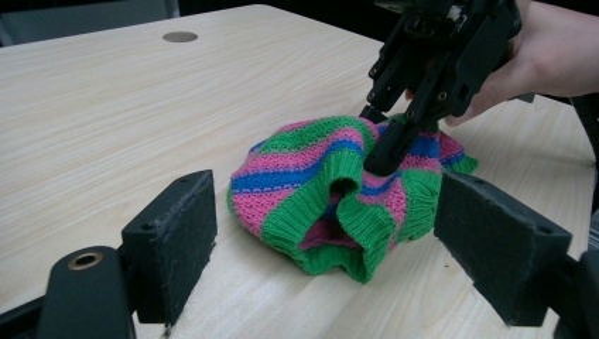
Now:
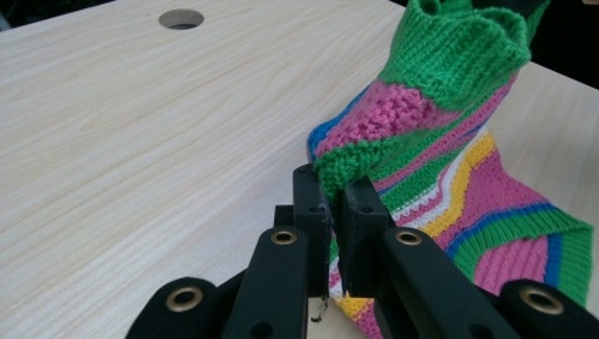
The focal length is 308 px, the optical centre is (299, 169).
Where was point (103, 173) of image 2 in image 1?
[113, 116]
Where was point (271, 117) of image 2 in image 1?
[244, 91]
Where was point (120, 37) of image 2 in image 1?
[132, 45]
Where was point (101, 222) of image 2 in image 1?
[109, 141]
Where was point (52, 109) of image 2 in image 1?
[77, 82]
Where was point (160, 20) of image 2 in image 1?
[163, 37]
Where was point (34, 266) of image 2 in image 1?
[59, 161]
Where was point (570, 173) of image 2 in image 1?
[472, 126]
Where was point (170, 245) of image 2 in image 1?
[159, 154]
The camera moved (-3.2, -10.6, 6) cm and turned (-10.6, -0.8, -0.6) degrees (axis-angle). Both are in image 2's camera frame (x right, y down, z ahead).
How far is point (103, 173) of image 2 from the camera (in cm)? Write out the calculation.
In image 1: (113, 116)
Lens distortion: small
With the camera's turn undone = (113, 116) rotated by (10.6, 0.8, 0.6) degrees = (110, 53)
Parallax in y = 53 − 173 = -120 px
Pixels from centre = 53 − 169 = -116 px
Depth = (focal length × move down − pixels from centre × move ahead) ÷ parallax = (308 × (-10.6) − (-116) × 6) ÷ (-120) = (-3264.8 − (-696)) ÷ (-120) = -2568.8 ÷ (-120) = 21.4 cm
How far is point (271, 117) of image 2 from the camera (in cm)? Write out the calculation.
In image 1: (244, 91)
Lens distortion: small
With the camera's turn undone = (244, 91) rotated by (10.6, 0.8, 0.6) degrees = (246, 26)
Parallax in y = 26 − 117 = -91 px
Pixels from centre = 26 − 169 = -143 px
Depth = (focal length × move down − pixels from centre × move ahead) ÷ parallax = (308 × (-10.6) − (-143) × 6) ÷ (-91) = (-3264.8 − (-858)) ÷ (-91) = -2406.8 ÷ (-91) = 26.4 cm
